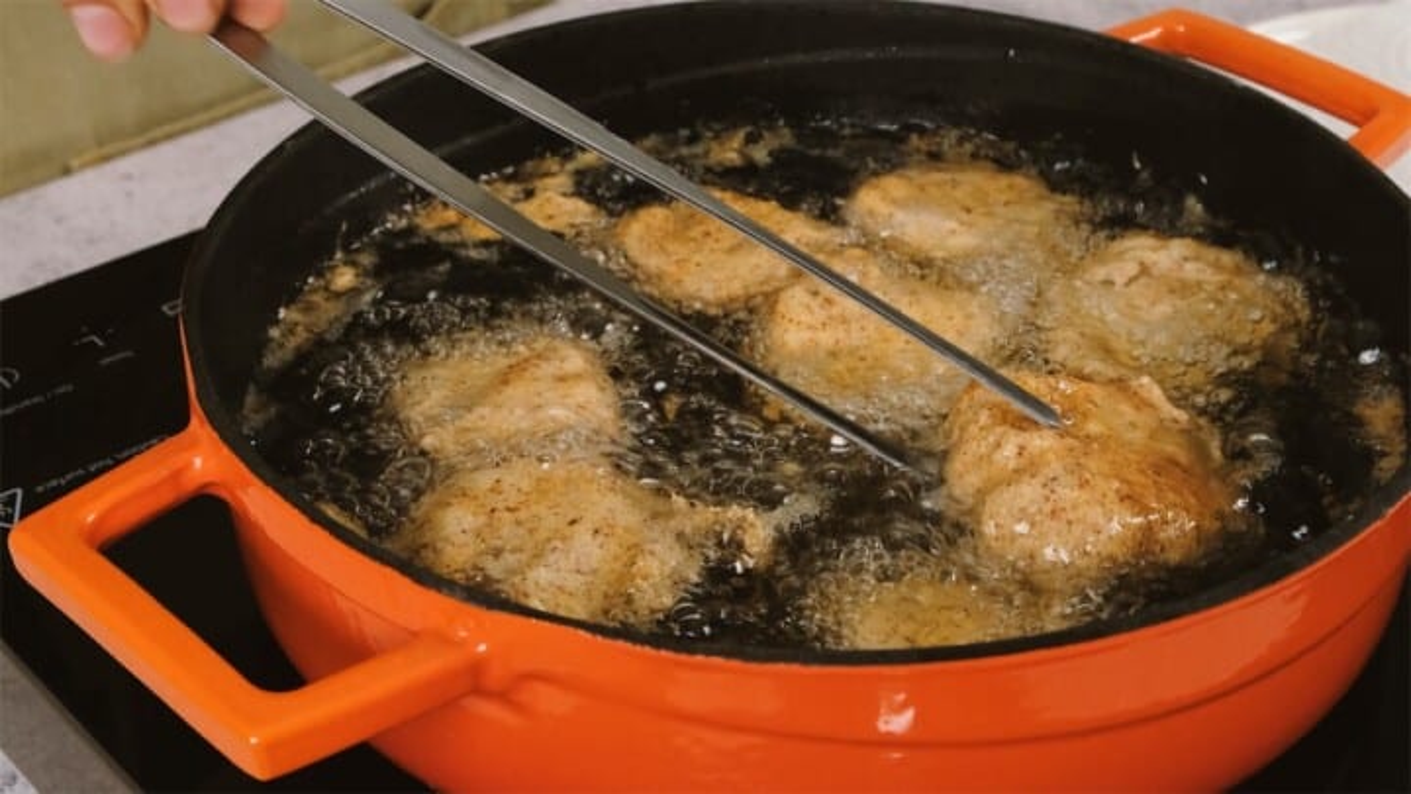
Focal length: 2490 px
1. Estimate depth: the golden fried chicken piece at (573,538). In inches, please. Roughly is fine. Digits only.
24
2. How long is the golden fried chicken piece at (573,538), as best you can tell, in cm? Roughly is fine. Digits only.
9
